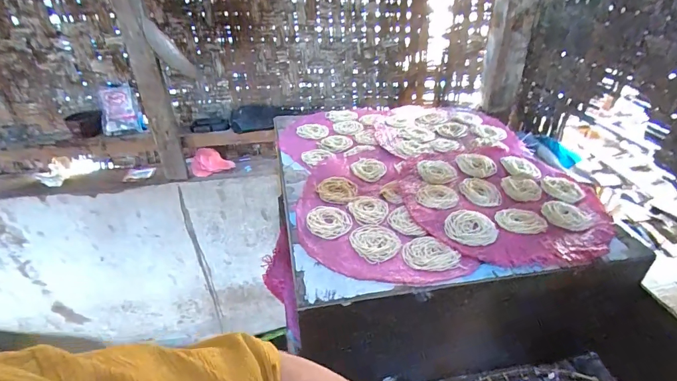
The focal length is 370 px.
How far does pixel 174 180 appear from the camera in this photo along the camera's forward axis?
1081 mm

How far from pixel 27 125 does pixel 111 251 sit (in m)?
0.43

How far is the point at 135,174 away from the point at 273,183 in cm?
41.8

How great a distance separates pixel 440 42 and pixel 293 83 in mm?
460

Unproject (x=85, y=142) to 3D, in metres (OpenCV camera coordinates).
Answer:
(-0.706, -0.135, 1.042)

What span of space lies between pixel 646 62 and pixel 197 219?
1192 mm

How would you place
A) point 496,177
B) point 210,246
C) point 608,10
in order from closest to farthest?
point 496,177
point 608,10
point 210,246

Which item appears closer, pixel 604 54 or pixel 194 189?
pixel 604 54

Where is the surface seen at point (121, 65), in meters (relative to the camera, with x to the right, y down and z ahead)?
(-0.590, -0.341, 1.015)

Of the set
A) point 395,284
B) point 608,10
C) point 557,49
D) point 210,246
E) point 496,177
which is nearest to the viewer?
point 395,284

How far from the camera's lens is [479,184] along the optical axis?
660 millimetres

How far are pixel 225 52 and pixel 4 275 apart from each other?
960mm

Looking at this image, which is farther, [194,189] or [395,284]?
[194,189]

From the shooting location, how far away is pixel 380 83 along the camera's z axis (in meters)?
1.15

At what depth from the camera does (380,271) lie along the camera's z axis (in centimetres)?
51.2

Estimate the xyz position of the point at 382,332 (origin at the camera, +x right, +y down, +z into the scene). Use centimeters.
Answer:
(6.3, 20.3, 53.0)

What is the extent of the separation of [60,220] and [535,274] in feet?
4.03

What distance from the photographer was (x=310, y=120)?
0.89m

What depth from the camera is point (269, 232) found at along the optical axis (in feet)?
4.11

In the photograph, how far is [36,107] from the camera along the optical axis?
103.2 cm

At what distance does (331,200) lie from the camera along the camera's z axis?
25.51 inches

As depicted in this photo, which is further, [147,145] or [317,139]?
[147,145]

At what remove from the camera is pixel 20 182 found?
1067mm
